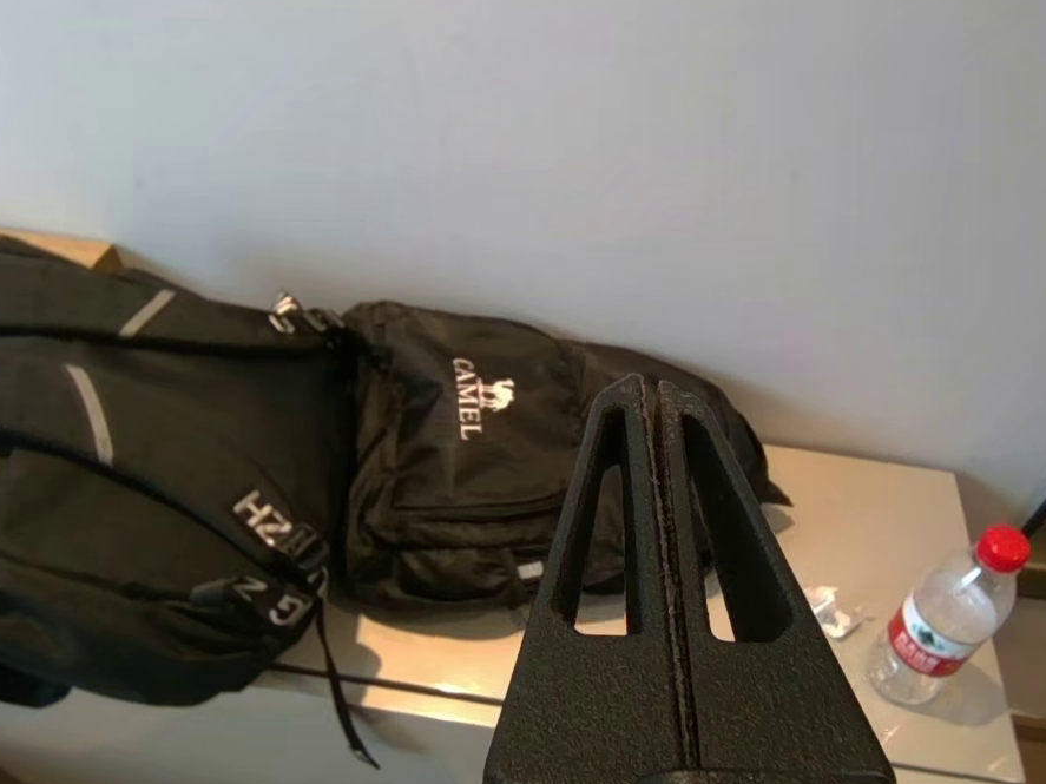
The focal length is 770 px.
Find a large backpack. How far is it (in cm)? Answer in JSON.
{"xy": [91, 421], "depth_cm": 48.7}
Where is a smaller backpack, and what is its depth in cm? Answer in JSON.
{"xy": [478, 388], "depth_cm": 67.2}
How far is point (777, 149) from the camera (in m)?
0.595
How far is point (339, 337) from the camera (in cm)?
71.0
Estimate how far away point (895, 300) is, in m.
0.684
